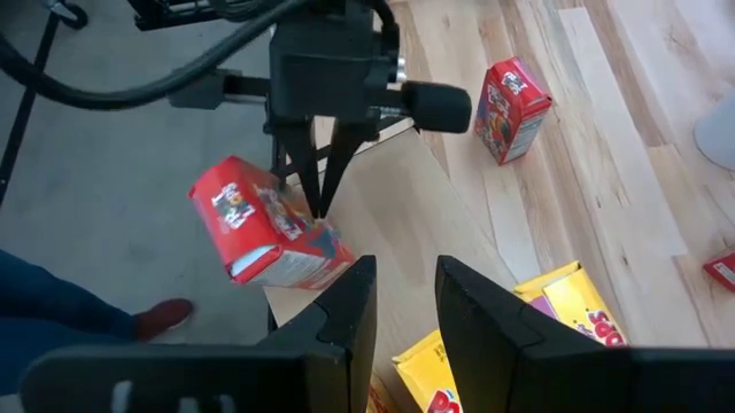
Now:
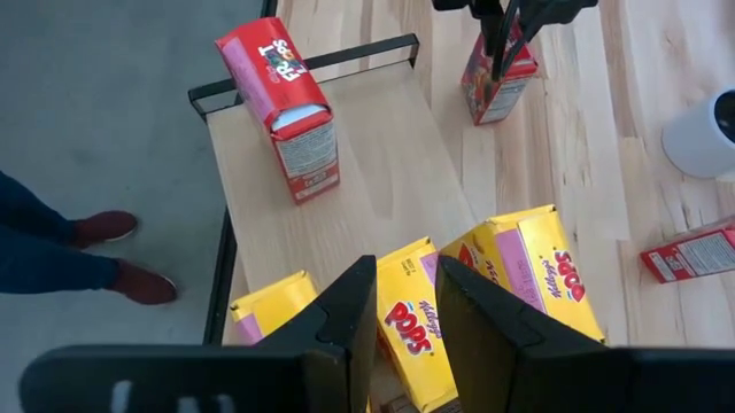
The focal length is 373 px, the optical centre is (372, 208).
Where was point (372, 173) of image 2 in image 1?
[398, 242]
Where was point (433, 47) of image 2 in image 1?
hidden
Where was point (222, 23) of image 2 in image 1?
[244, 107]
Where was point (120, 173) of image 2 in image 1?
[172, 262]
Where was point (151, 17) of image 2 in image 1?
[182, 116]
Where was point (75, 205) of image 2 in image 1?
[135, 299]
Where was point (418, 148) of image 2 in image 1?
[438, 209]
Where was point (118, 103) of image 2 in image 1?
[163, 198]
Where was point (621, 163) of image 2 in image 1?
[656, 173]
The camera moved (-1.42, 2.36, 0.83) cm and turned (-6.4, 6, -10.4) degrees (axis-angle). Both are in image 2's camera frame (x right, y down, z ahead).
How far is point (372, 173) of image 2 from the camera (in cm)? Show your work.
In image 1: (398, 242)
Lens distortion: small
Without the rotation = (398, 242) rotated by (6.4, -6, 10.4) degrees = (356, 201)
Parallax in y = 201 - 173 = 28 px
Pixels from centre = 201 - 208 = -7 px
Depth = (focal length · move down - pixels from centre · move ahead) / parallax = (373 · 2.36 - (-7) · 0.83) / 28 = (880.28 - (-5.81)) / 28 = 886.09 / 28 = 31.6 cm
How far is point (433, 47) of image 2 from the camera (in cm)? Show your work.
In image 1: hidden, so can't triangulate
Depth by eye ≈ 54.0 cm
